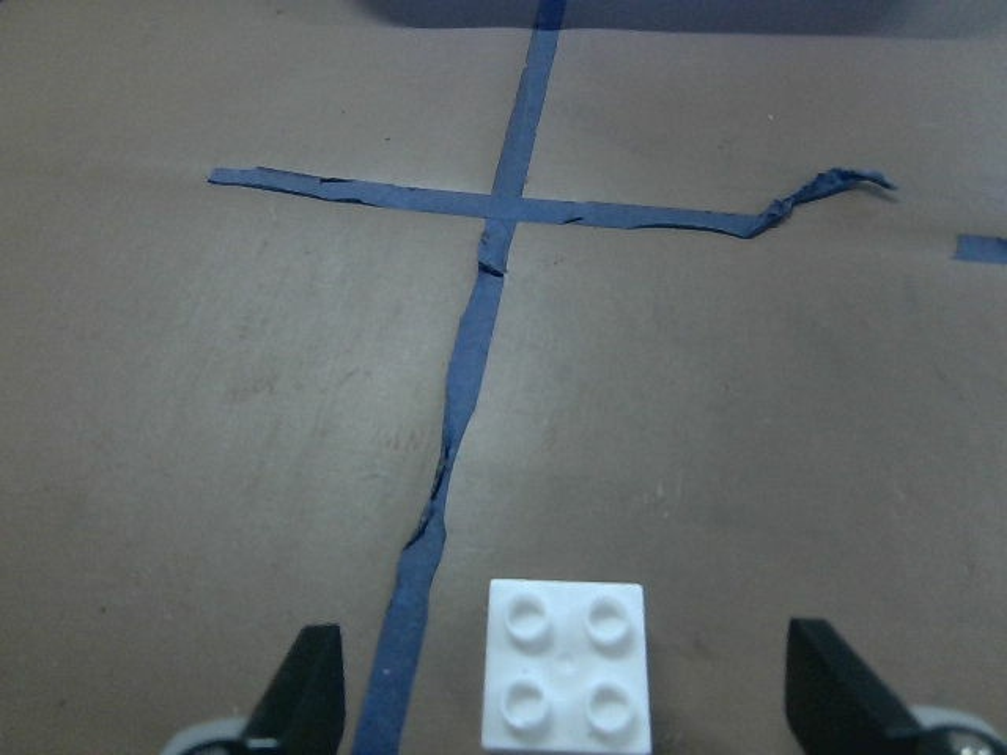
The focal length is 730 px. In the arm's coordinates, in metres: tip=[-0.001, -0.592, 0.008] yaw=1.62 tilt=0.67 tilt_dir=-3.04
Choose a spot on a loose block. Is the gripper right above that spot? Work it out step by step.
Loose block: pixel (567, 669)
Where the gripper would land: (562, 645)
Offset right in the image: about 0.001 m
Offset up in the image: about -0.008 m
Image right, in the arm's axes = (cos(yaw), sin(yaw)) = (cos(1.62), sin(1.62)) = (-0.049, 0.999)
Image up, in the arm's axes = (-sin(yaw), cos(yaw)) = (-0.999, -0.049)
Move = offset right * image right + offset up * image up = 0.001 * (-0.049, 0.999) + (-0.008) * (-0.999, -0.049) = (0.008, 0.001) m
New position = tip + move = (-0.001, -0.592) + (0.008, 0.001) = (0.007, -0.591) m
Length of the move = sqrt(0.008^2 + 0.001^2) = 0.008 m
Lined up (within 0.02 m)? 0.008 < 0.02, so yes
